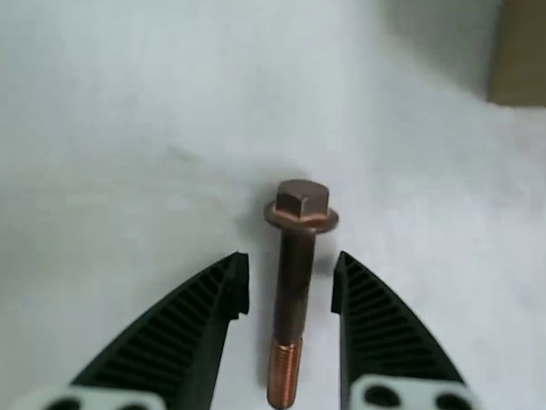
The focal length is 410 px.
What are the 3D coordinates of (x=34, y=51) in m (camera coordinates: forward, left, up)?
(0.113, 0.065, 0.042)

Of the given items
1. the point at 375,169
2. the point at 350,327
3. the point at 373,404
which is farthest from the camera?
the point at 375,169

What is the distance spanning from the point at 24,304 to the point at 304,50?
12.1cm

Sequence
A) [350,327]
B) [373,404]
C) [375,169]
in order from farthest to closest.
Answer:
[375,169] > [350,327] > [373,404]

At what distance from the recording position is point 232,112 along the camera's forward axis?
115mm

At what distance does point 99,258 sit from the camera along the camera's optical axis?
0.130m

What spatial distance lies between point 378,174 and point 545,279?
61 mm

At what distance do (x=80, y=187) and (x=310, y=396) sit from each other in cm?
10.2

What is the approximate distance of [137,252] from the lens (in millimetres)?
129

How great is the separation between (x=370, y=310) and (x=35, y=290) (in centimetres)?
10.8

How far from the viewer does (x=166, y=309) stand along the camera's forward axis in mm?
102

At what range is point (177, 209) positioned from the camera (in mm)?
125

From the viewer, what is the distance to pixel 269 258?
0.418 ft

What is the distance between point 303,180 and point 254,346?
2.33 inches

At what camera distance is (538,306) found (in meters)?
0.127

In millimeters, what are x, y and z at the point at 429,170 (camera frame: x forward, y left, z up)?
(117, -45, 10)

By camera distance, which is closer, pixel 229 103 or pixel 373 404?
pixel 373 404

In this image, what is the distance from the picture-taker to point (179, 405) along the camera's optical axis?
0.077 metres

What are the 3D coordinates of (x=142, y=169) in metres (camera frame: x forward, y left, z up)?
(0.121, 0.039, 0.011)

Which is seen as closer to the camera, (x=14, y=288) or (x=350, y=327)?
(x=350, y=327)

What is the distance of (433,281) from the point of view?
127mm

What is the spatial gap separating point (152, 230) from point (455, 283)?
9.5 centimetres
